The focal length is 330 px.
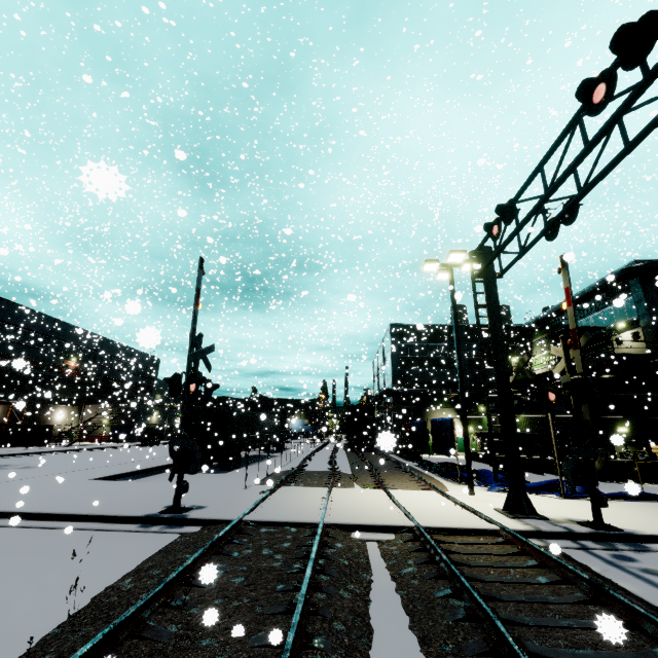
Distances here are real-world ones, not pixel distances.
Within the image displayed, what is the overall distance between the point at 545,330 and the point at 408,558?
36710 mm

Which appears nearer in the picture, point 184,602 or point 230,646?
point 230,646

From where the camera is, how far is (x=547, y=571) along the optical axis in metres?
6.18

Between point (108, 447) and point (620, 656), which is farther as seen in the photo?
point (108, 447)

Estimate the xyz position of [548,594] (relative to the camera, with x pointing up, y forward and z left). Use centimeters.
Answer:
(-428, 530, -354)

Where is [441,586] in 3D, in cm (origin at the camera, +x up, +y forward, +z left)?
(-427, 545, -186)

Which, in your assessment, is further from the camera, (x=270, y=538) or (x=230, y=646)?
(x=270, y=538)

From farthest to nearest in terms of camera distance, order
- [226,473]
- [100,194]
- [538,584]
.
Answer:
1. [226,473]
2. [538,584]
3. [100,194]

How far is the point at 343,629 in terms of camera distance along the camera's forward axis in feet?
14.0

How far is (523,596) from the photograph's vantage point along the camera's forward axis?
16.9 feet

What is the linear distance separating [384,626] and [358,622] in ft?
1.15

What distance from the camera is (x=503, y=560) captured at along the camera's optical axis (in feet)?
21.8

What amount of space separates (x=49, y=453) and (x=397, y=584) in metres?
33.7

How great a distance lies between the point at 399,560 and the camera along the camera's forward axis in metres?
6.64

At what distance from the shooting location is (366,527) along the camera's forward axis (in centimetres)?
835

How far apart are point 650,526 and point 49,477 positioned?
21.6 meters

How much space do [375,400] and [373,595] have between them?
39.7 metres

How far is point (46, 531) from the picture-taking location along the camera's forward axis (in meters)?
8.14

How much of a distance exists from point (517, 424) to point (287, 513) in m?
23.5

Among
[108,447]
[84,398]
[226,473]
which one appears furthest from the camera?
[84,398]

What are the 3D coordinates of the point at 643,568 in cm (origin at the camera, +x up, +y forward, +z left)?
(-486, 670, -639)

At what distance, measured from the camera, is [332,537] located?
7.64 m

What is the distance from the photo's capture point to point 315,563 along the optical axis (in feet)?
19.6
